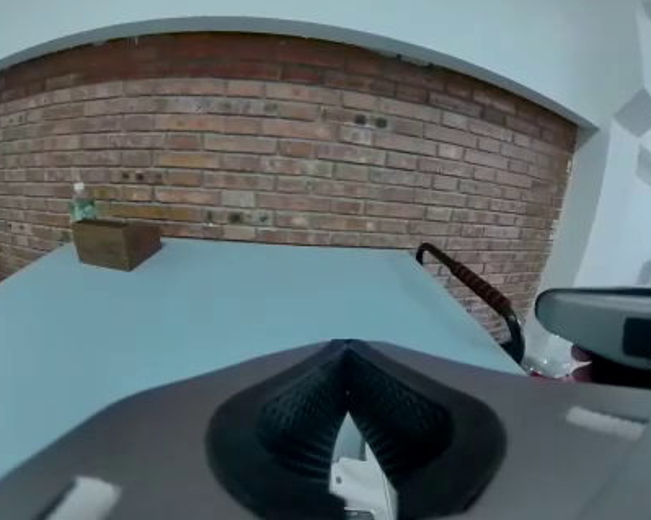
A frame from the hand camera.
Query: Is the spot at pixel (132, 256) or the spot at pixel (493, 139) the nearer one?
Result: the spot at pixel (132, 256)
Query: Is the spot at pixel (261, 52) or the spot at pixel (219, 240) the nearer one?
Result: the spot at pixel (261, 52)
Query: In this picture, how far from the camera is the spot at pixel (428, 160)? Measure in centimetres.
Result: 74.5 cm
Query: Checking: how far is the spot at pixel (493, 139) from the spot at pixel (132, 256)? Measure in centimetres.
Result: 121.6 cm
